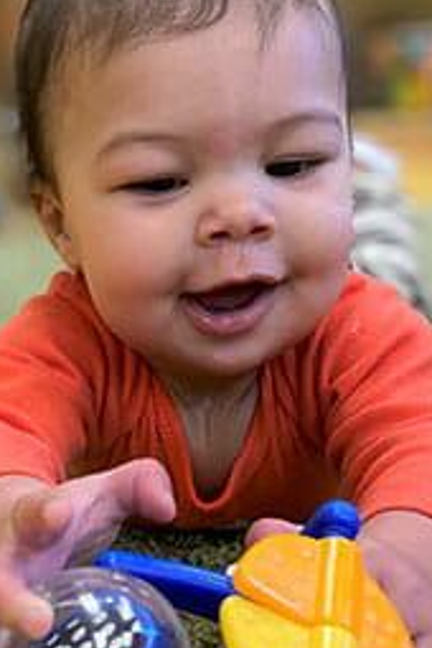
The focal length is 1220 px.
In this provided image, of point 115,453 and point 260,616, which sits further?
point 115,453

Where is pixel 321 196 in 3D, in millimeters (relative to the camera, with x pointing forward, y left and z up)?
(570, -49, 59)

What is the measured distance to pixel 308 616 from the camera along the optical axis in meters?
0.39

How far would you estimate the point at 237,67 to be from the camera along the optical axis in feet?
1.78

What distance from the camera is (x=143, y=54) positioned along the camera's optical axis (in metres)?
0.54

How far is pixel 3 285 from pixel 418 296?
0.74m

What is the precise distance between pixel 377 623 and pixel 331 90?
27 cm

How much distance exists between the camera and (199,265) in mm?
551

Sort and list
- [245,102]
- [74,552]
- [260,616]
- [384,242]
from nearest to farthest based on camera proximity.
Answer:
[260,616]
[74,552]
[245,102]
[384,242]

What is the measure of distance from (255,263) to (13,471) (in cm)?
14

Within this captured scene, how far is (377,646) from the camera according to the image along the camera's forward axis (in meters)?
0.40

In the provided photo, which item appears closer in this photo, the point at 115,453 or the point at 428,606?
the point at 428,606

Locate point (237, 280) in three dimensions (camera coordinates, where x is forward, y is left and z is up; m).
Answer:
(0.55, -0.01, 0.02)

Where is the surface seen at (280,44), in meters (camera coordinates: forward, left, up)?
(0.56, -0.03, 0.13)

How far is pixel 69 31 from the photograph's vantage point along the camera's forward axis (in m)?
0.57

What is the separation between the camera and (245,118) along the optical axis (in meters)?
0.54

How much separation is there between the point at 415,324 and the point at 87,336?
18 cm

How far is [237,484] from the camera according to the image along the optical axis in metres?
0.65

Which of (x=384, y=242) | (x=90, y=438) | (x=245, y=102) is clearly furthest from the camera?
(x=384, y=242)

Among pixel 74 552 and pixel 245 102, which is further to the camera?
pixel 245 102

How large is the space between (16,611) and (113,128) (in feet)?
0.78

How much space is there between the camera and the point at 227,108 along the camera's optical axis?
1.77 ft

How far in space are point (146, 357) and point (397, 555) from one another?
19cm
